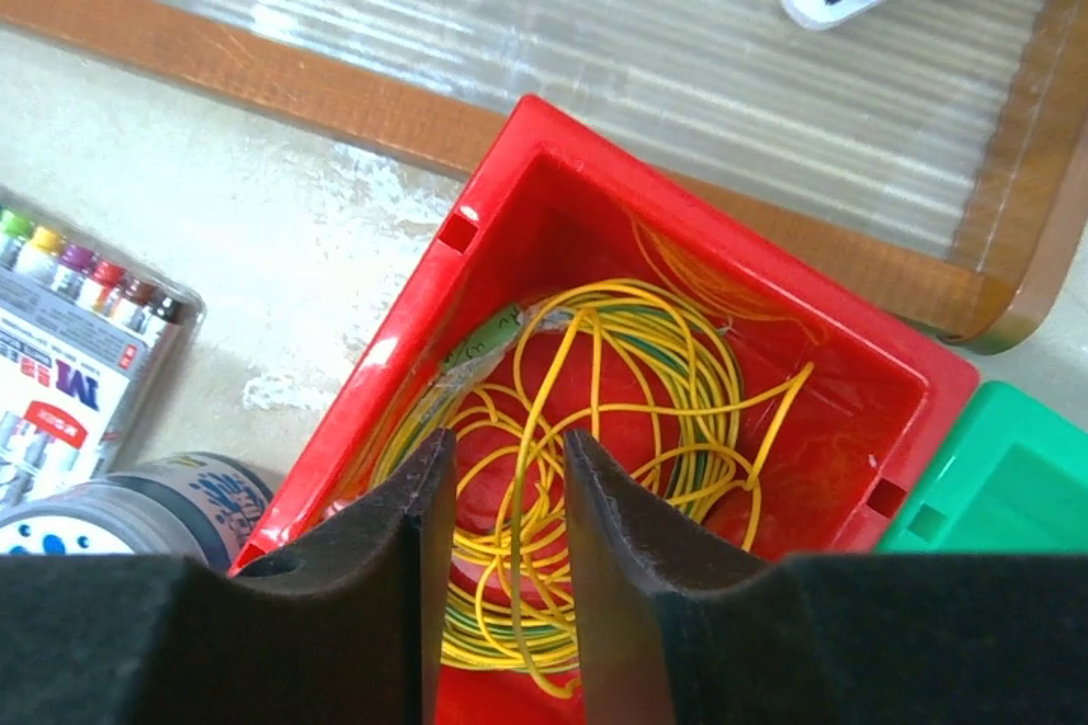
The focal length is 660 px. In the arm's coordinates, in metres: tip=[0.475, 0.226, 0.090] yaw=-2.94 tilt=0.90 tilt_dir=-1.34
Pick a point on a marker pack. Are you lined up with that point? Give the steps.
Marker pack: at (24, 328)
Where the gripper would land if lowered straight down: (519, 420)
Error right in the image ≈ -0.165 m
Error up in the image ≈ 0.030 m
Image right, in the arm's axes = (cos(yaw), sin(yaw)) = (cos(-2.94), sin(-2.94)) = (-0.980, -0.200)
Image up, in the arm's axes = (-sin(yaw), cos(yaw)) = (0.200, -0.980)
Move = error right × image right + error up × image up = -0.165 × (-0.980, -0.200) + 0.030 × (0.200, -0.980) = (0.168, 0.004) m
New position = tip + move = (0.475, 0.226) + (0.168, 0.004) = (0.643, 0.230) m
Distance to move = √(0.168² + 0.004²) = 0.168 m
Lined up (within 0.02 m)? 0.168 ≥ 0.02, so no
